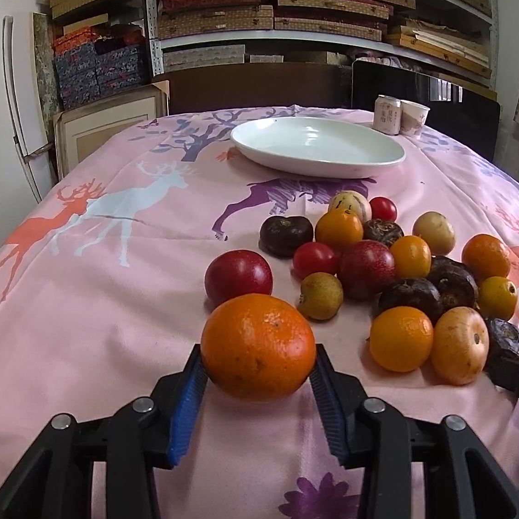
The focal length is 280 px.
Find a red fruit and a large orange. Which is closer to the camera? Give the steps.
Red fruit: pixel (237, 273), depth ≈ 15.7 cm
Large orange: pixel (257, 345), depth ≈ 9.4 cm
Depths: 9.4 < 15.7
Closer to the camera: large orange
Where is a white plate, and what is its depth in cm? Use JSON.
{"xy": [316, 147], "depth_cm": 40.2}
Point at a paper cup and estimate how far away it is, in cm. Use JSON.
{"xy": [412, 111], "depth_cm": 47.9}
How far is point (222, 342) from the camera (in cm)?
9.7
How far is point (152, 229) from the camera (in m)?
0.246
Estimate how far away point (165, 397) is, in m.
0.079
